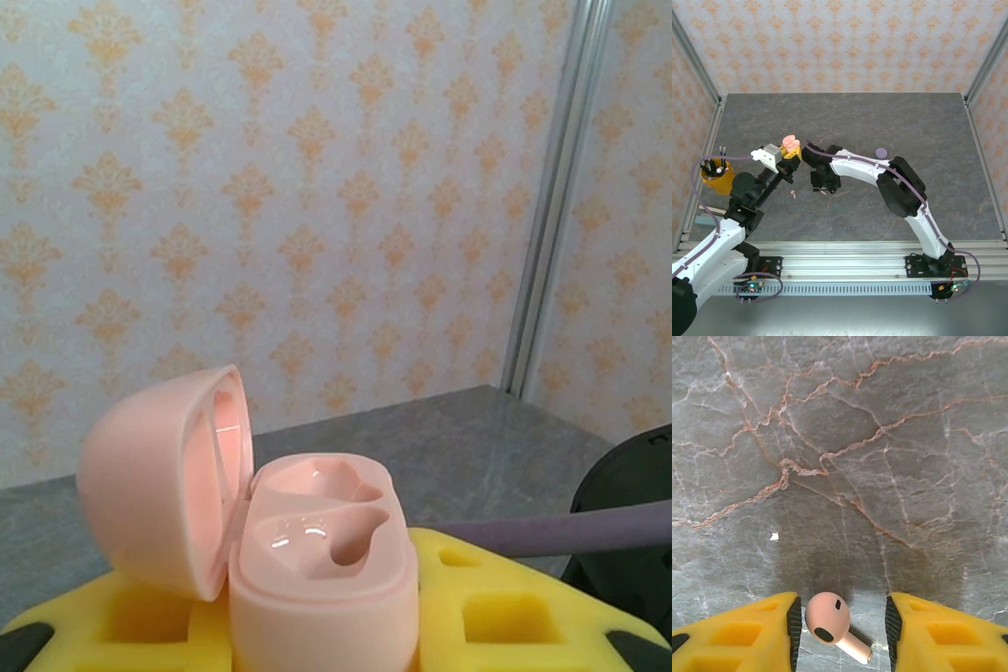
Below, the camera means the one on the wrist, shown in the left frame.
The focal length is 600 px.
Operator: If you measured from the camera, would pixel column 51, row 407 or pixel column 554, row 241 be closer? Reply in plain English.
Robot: It's pixel column 51, row 407.
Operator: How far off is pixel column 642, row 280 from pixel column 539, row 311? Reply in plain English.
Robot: Best guess: 15.3 centimeters.
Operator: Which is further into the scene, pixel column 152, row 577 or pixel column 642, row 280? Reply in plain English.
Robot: Looks like pixel column 642, row 280.
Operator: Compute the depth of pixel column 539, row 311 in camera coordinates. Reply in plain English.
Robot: That's 91.7 centimeters.
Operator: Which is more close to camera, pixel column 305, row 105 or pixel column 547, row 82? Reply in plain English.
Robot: Looks like pixel column 305, row 105.
